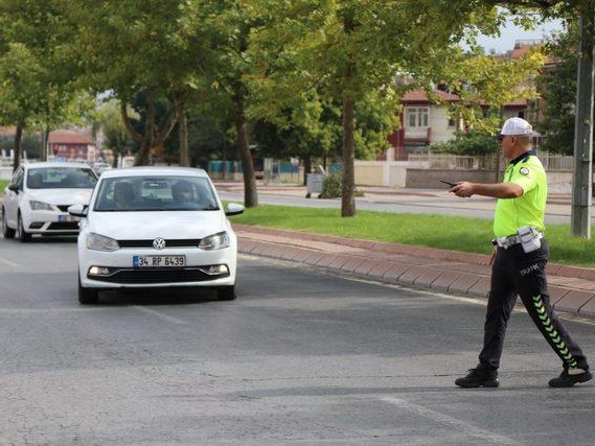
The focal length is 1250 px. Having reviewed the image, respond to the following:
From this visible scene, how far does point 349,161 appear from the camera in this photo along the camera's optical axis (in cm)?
2736

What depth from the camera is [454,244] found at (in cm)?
1913

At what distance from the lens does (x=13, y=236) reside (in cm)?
2618

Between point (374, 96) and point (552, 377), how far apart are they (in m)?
22.0

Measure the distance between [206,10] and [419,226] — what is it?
901 centimetres

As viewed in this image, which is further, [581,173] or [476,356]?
[581,173]

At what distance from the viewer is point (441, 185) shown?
219 ft

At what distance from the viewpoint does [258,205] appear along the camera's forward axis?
3410 centimetres

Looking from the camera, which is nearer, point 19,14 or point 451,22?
point 451,22

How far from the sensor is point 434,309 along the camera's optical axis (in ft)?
43.4

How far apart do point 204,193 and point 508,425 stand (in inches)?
334

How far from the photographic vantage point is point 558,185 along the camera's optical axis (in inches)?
2267

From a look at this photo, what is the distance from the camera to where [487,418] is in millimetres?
7441

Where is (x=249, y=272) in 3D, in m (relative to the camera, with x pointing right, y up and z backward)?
(-0.69, -0.70, -17.91)

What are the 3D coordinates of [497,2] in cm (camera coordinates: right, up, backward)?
(265, 293, -1663)

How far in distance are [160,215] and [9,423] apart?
23.6 ft

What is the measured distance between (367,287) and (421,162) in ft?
177

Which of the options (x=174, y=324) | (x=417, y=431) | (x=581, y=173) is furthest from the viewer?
(x=581, y=173)

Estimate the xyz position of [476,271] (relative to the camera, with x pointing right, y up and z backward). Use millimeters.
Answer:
(2276, -612, -15953)

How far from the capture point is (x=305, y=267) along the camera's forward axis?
18.8 m

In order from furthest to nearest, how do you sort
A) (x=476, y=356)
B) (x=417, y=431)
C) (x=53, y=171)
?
1. (x=53, y=171)
2. (x=476, y=356)
3. (x=417, y=431)

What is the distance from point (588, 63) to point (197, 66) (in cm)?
1396

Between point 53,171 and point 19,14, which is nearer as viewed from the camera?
point 53,171
